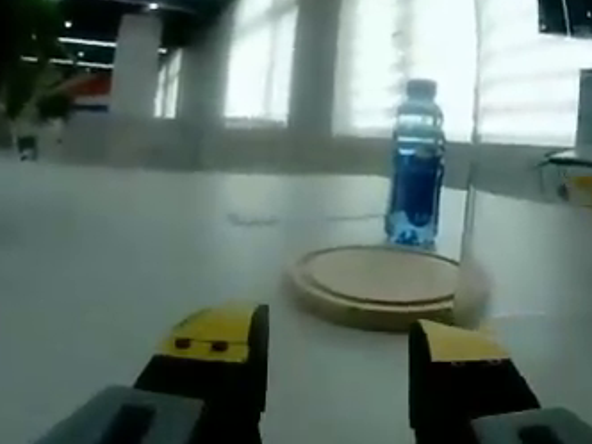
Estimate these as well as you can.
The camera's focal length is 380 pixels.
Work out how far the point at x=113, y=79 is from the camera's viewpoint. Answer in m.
4.735 metres
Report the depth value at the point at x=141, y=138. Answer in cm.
106.9 centimetres
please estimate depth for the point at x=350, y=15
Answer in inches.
91.6 inches
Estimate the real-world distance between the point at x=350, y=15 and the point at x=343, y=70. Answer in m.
0.408 metres
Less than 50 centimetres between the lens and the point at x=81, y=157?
no
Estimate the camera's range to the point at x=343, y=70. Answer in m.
2.443 metres
